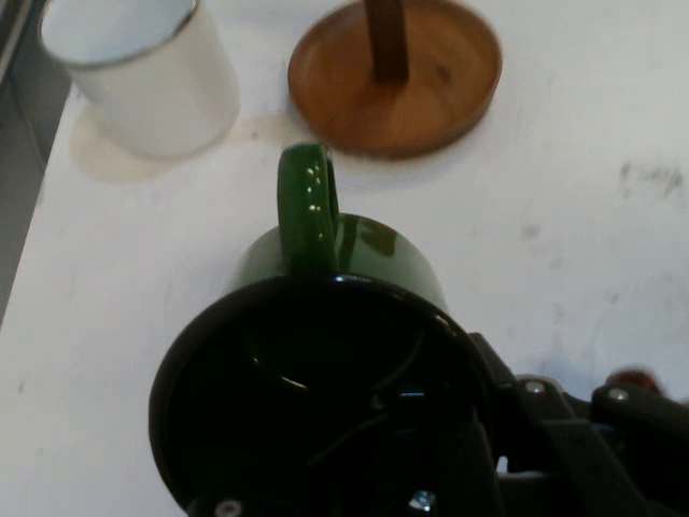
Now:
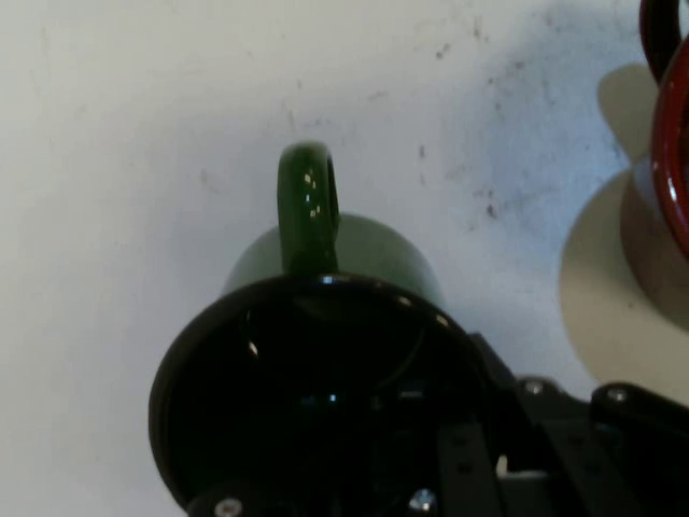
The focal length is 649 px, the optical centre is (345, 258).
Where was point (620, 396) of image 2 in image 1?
on the gripper
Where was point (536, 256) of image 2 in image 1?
out of view
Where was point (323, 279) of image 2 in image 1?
moved
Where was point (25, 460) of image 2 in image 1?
out of view
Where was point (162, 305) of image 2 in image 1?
out of view
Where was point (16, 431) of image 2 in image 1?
out of view
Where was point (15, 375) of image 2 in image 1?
out of view
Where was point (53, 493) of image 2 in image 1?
out of view
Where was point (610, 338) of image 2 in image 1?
out of view
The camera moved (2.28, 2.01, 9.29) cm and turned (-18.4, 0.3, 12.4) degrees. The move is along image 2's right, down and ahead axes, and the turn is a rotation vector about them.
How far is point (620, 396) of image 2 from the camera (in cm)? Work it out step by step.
In image 1: it moves with the camera, so can't triangulate
Estimated depth ≈ 13.8 cm
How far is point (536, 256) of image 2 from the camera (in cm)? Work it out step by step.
In image 1: out of view, so can't triangulate
Estimated depth ≈ 24.5 cm
